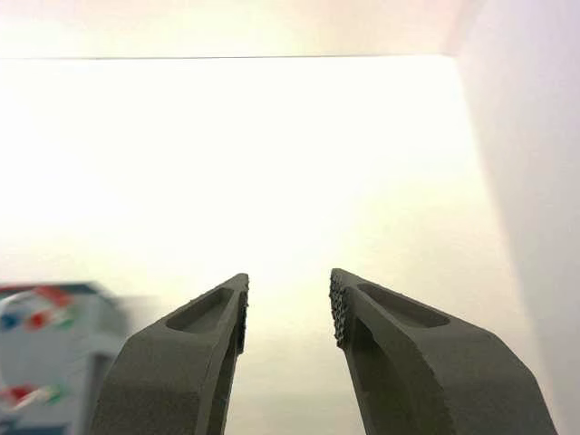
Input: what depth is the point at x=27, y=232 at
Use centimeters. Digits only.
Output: 41.8
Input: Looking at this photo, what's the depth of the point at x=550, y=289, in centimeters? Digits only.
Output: 40.6
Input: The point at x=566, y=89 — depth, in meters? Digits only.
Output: 0.387
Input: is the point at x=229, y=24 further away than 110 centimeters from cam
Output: No.
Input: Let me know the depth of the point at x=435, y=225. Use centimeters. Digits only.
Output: 45.4
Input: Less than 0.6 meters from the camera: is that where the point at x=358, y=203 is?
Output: Yes.
